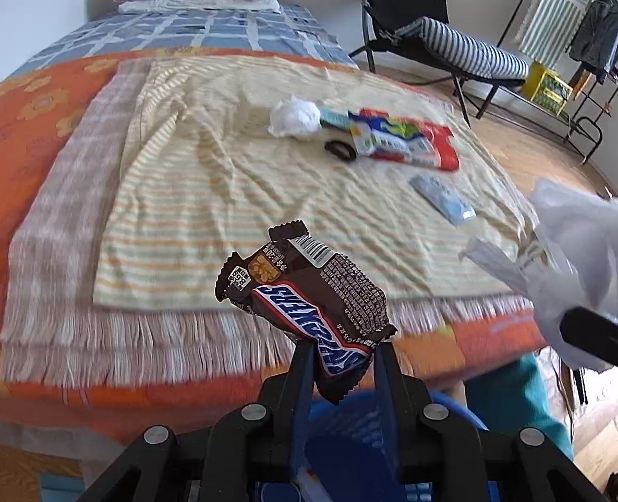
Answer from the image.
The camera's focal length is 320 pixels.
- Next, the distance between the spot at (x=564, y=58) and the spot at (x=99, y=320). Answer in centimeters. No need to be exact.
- ~285cm
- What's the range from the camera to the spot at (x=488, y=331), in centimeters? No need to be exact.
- ~25cm
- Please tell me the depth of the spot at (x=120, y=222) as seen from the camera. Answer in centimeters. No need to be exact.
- ~22cm
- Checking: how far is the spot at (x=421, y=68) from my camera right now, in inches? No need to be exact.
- ~70in
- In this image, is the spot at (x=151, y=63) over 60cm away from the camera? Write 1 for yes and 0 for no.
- 0
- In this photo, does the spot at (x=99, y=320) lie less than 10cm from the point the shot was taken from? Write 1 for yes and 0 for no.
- 0
